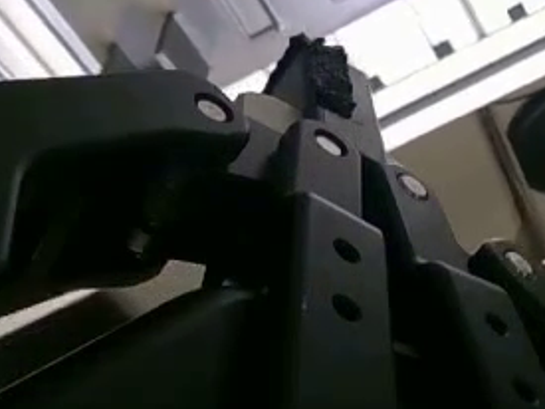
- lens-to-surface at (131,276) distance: 4.1 in.
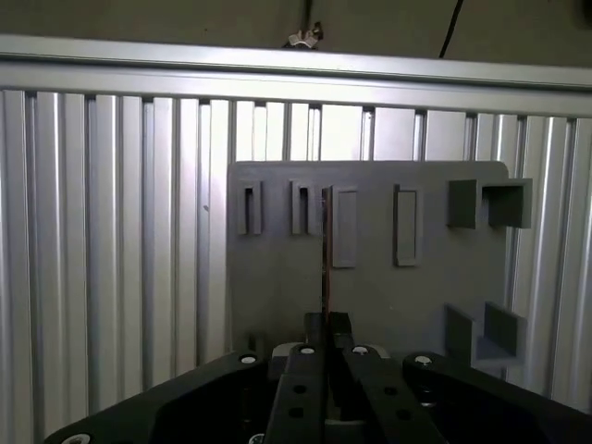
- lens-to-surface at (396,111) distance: 10.5 in.
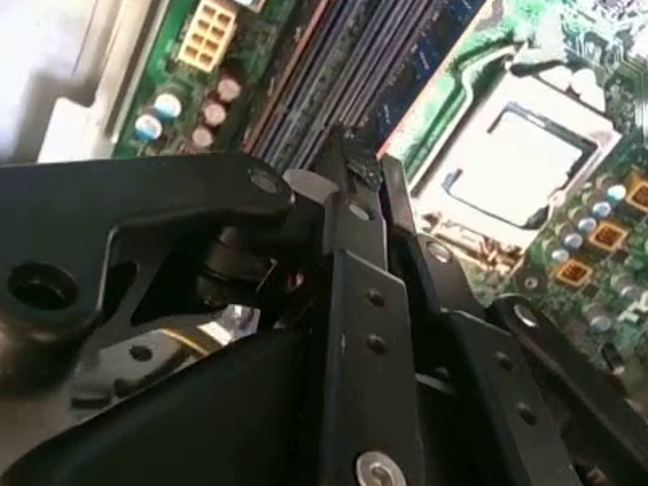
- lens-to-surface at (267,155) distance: 7.9 in.
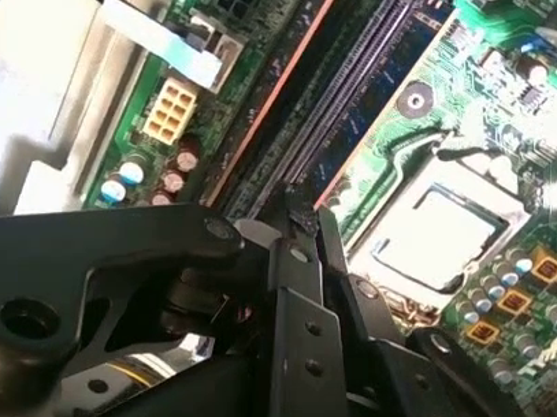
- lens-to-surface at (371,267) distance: 8.0 in.
